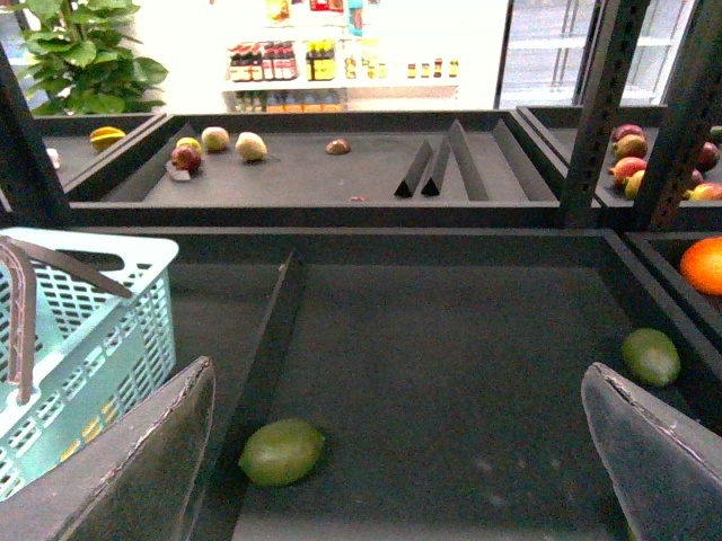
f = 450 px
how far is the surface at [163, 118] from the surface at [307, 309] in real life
My estimate is 114.0 cm.

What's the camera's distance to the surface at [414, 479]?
It's 50.5 cm away.

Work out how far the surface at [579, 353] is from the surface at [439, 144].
Looks like 96.1 cm.

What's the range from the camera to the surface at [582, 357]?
Depth: 65.8 cm.

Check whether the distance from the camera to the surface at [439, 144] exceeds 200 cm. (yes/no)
no

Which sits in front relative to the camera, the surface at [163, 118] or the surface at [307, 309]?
Closer: the surface at [307, 309]

